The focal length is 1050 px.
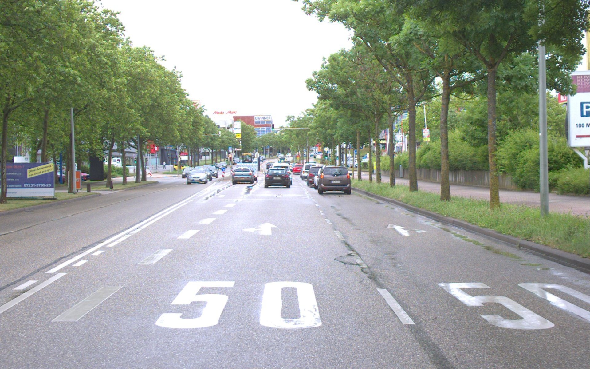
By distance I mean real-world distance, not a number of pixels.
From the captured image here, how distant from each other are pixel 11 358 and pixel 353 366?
2683mm

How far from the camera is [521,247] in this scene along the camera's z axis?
1970 centimetres

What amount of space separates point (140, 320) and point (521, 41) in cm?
1872

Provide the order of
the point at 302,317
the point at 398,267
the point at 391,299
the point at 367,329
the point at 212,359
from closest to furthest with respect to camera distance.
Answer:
the point at 212,359
the point at 367,329
the point at 302,317
the point at 391,299
the point at 398,267

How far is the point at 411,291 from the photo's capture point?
13.0m

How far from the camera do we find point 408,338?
9.34 meters

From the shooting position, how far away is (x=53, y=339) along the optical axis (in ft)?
30.1

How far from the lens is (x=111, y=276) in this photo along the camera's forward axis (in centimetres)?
1445

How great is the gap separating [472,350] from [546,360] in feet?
2.41

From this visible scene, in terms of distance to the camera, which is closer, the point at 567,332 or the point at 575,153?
the point at 567,332

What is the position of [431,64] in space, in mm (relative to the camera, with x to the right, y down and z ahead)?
(5406, -4509, 41105)

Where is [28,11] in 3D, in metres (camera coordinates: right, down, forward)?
(-7.72, -4.91, 30.71)

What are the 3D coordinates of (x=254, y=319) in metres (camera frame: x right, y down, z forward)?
(-0.38, 1.37, 10.41)

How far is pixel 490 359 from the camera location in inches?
331

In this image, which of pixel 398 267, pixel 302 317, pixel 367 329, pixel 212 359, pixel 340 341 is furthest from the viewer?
pixel 398 267

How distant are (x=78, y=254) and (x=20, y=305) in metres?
6.33

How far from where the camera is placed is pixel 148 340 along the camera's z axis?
9.20 meters

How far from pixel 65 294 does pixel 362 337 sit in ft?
15.0

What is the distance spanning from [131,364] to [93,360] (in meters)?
0.42

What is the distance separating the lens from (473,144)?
63.5 metres

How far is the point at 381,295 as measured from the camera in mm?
12236

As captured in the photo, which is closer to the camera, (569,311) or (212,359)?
(212,359)
